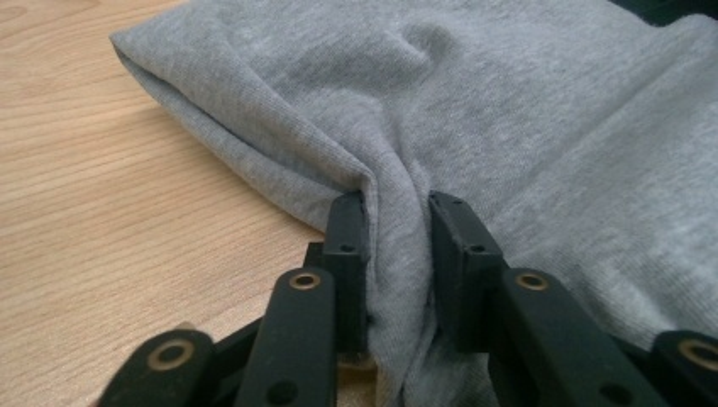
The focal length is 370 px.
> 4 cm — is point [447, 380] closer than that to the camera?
nope
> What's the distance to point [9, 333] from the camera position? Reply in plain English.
Approximately 8.7 cm.
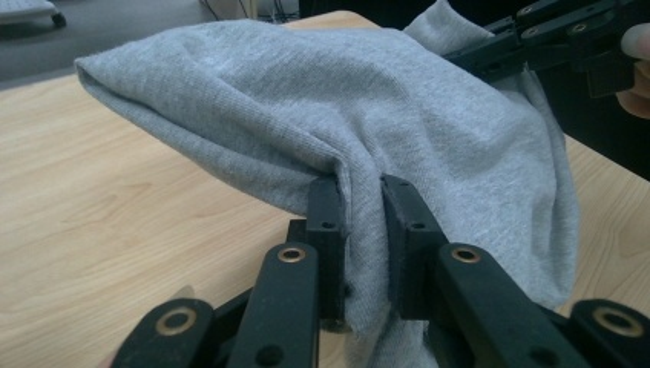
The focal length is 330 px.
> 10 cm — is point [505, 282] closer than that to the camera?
yep
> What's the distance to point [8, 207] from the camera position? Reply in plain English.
Approximately 23.7 cm.
